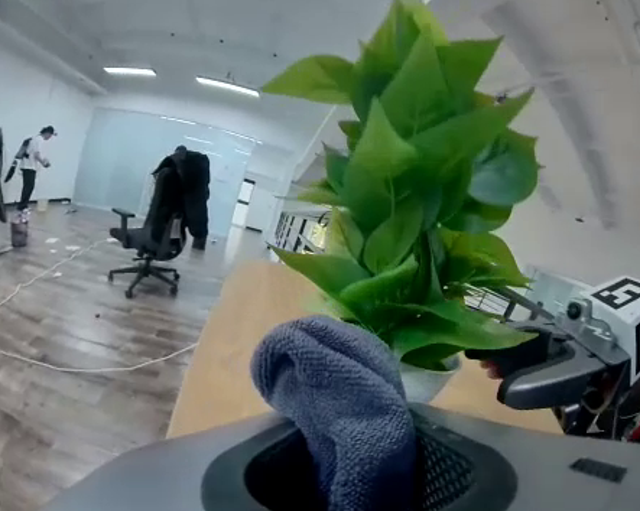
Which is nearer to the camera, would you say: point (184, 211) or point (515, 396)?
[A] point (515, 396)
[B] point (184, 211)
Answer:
[A]
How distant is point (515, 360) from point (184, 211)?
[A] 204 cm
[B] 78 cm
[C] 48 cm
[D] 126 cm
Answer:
[A]
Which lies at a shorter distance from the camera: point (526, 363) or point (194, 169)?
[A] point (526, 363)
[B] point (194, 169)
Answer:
[A]
